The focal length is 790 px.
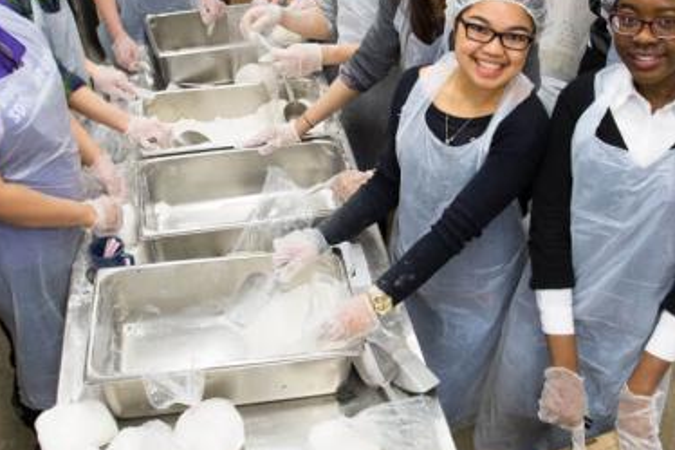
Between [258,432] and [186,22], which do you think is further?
[186,22]

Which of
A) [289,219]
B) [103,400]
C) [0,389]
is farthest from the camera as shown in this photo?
[0,389]

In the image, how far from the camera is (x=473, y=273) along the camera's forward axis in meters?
1.85

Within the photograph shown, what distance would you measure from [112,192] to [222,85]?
2.11ft

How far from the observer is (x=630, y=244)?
5.20ft

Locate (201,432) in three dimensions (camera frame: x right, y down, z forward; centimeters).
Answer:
(-24, 38, 152)

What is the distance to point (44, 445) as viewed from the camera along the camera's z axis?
1498mm

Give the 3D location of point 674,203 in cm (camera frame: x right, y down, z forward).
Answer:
(67, -4, 151)

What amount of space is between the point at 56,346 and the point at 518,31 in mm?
1321

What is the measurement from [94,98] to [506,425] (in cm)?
138

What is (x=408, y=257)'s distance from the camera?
5.46ft

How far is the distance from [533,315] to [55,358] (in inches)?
45.8

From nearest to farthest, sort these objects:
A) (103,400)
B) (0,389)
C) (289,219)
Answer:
1. (103,400)
2. (289,219)
3. (0,389)

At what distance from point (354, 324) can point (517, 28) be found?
0.68 meters

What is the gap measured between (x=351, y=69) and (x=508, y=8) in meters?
0.71

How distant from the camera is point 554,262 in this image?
5.42ft

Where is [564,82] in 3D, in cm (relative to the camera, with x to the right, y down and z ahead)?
(88, -56, 297)

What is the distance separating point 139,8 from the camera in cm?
324

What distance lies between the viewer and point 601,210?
158 cm

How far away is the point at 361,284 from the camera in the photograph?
1811 mm

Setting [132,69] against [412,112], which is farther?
[132,69]

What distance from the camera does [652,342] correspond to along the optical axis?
162 cm

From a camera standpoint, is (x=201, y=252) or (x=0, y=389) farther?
(x=0, y=389)
